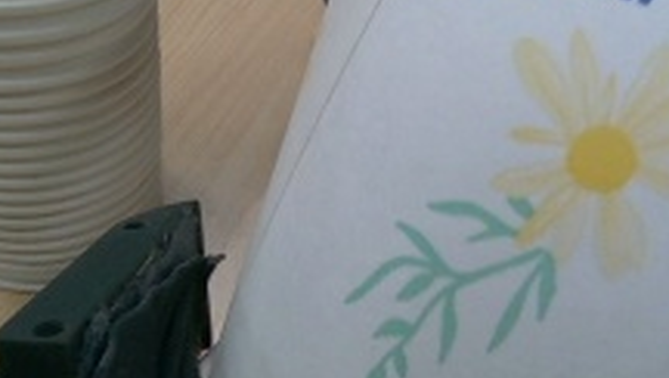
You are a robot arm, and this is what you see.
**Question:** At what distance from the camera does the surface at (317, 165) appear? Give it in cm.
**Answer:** Its depth is about 7.0 cm.

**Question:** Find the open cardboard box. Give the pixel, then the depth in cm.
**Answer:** I can't tell, because I don't see any open cardboard box.

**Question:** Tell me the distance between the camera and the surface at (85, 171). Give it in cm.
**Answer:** Somewhere near 18.8 cm.

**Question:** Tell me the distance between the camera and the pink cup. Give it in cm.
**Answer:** There isn't a pink cup in this view.

